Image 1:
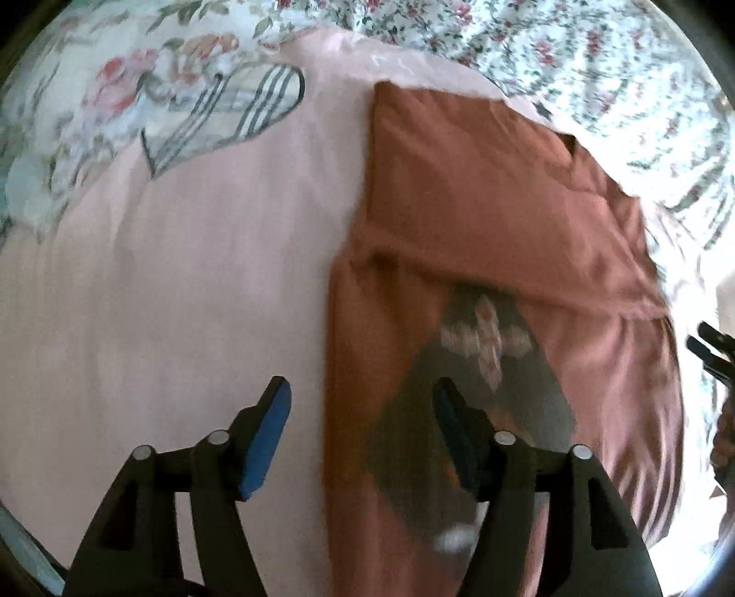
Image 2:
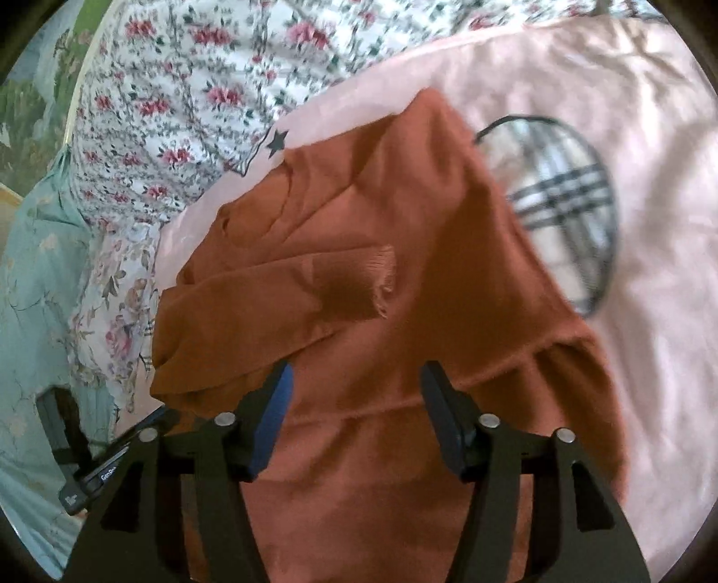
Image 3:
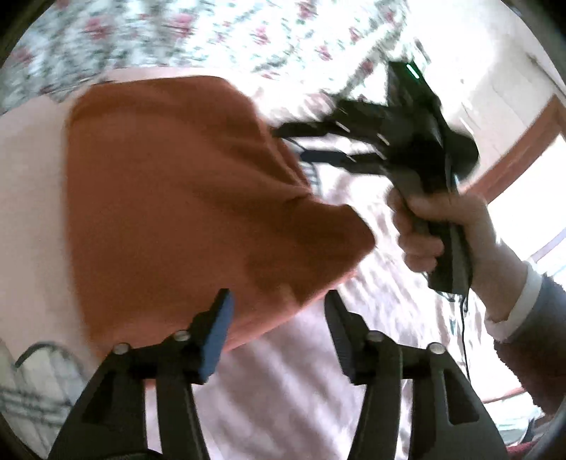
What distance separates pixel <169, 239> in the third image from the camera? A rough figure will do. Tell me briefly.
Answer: The camera is 15 cm from pixel <169, 239> in the third image.
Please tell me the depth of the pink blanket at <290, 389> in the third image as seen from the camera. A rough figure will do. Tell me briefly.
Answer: Approximately 15 cm.
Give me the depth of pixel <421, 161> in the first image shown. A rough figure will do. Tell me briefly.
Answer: 23 cm, roughly.
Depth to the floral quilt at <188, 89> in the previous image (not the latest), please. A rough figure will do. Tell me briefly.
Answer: Depth: 23 cm.
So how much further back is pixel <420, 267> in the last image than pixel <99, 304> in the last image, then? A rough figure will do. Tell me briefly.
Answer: Around 4 cm deeper.
